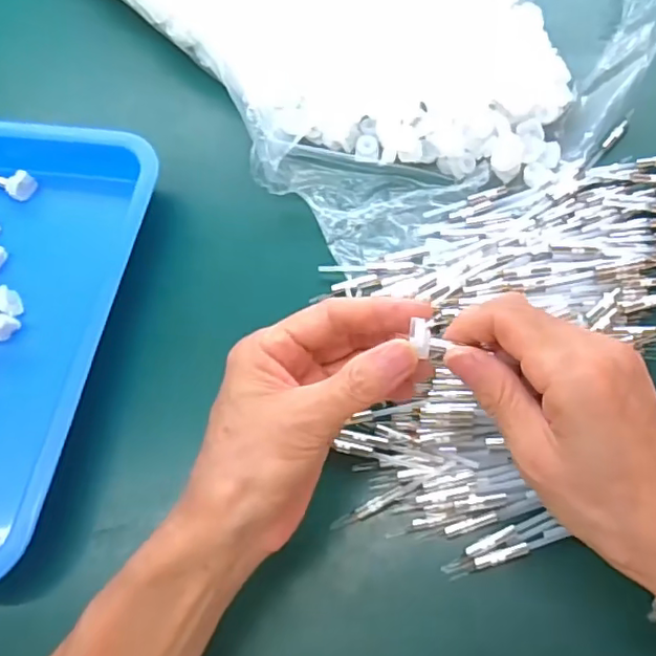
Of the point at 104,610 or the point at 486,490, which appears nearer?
the point at 104,610

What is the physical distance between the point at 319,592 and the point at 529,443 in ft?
0.509

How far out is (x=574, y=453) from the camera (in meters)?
0.228

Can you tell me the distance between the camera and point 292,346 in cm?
28.6

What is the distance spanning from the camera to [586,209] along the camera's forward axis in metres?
0.379

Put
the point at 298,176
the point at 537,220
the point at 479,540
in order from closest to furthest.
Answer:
the point at 479,540, the point at 537,220, the point at 298,176

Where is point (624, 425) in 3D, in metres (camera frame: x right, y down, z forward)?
(0.111, 0.036, 0.223)

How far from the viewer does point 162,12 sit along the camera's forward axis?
456 mm

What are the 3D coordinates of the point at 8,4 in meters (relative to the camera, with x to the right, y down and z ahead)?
(-0.278, -0.287, 0.573)

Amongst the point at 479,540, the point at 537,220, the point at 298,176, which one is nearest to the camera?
the point at 479,540

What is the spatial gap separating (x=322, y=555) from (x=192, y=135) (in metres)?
0.306

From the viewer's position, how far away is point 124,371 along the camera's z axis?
0.391m

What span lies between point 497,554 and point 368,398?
123 millimetres

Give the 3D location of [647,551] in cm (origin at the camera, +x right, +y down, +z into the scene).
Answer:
(11.7, 8.1, 22.0)

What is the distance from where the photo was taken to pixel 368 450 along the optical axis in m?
0.348

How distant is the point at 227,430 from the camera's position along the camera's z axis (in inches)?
10.50

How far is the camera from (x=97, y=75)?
1.716 feet

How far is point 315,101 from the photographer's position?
44.3cm

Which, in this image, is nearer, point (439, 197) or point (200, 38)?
point (439, 197)

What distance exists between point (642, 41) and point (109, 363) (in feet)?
1.314

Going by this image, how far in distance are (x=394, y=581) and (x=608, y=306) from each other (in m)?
0.189

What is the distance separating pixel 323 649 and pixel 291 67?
14.72 inches

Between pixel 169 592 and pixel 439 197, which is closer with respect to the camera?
pixel 169 592
